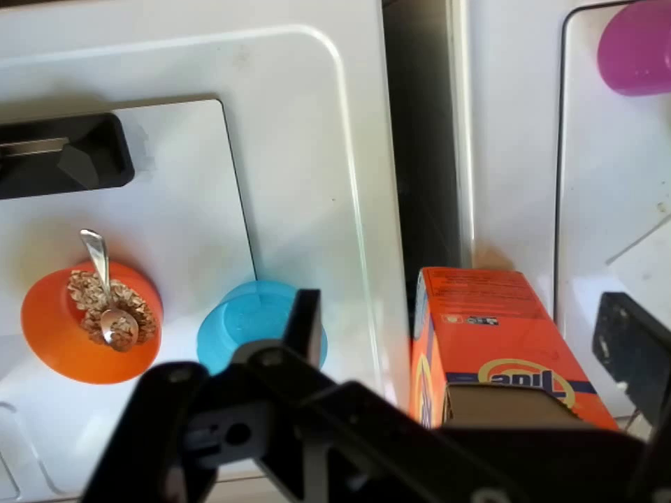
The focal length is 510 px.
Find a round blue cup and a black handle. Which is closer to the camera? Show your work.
Round blue cup: at (237, 314), depth ≈ 51.1 cm
Black handle: at (40, 156), depth ≈ 43.1 cm
Compare the depths: 43.1 < 51.1
Closer: black handle
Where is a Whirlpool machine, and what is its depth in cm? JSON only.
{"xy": [299, 105], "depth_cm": 43.9}
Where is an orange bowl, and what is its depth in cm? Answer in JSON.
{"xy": [44, 321], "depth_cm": 47.1}
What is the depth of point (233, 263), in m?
0.49
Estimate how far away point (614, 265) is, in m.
0.51
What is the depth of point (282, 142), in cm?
45.1
